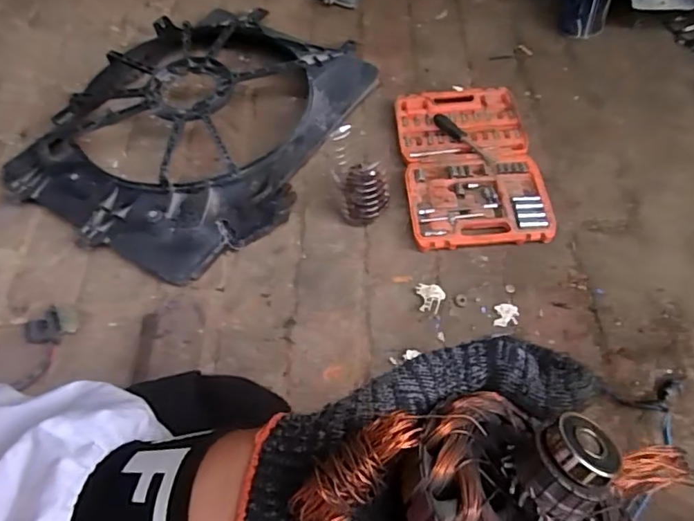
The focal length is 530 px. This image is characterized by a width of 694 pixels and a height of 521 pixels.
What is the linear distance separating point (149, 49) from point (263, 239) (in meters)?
0.57

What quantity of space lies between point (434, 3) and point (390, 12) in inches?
4.47

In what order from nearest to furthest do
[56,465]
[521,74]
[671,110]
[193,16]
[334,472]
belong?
1. [334,472]
2. [56,465]
3. [671,110]
4. [521,74]
5. [193,16]

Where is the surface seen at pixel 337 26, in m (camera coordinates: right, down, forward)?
(-0.022, -0.580, 1.311)

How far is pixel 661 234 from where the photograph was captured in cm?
90.2

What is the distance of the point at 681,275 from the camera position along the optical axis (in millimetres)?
854

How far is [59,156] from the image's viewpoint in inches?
41.12

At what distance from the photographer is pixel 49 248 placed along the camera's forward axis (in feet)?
3.27

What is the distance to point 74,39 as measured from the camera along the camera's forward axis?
1.34 metres

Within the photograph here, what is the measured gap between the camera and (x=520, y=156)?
99.4 centimetres

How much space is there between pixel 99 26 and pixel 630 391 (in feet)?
4.67

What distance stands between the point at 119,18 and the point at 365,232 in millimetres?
927

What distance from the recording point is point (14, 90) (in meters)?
1.25

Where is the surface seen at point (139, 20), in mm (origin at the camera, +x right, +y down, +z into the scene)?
(-525, -609, 1367)

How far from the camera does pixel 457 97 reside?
1.10 meters

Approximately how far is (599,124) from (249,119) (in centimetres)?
73.1

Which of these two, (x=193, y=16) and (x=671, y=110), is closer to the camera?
(x=671, y=110)

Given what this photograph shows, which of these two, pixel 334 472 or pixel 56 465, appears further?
pixel 56 465

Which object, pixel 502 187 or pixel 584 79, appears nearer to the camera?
pixel 502 187

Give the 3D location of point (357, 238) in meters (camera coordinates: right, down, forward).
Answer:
(0.020, -0.040, 0.944)

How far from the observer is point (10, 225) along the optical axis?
103.9 cm

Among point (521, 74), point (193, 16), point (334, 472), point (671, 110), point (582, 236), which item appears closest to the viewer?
point (334, 472)

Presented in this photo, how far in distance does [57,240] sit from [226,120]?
41.3 cm
